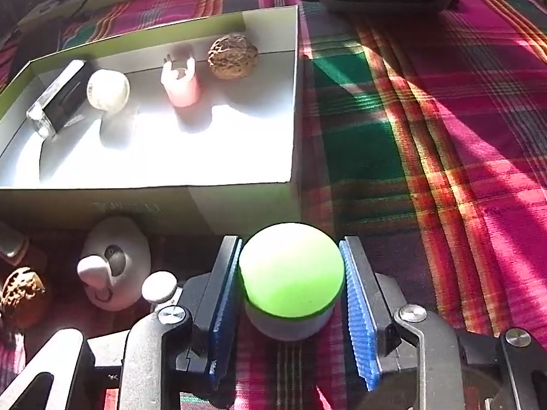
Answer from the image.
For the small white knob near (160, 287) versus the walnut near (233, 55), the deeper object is the walnut.
